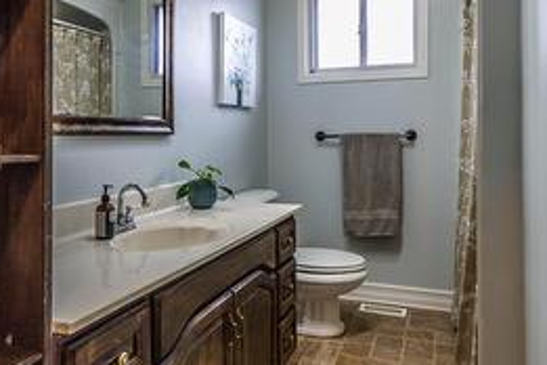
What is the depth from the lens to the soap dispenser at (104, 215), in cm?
174.2
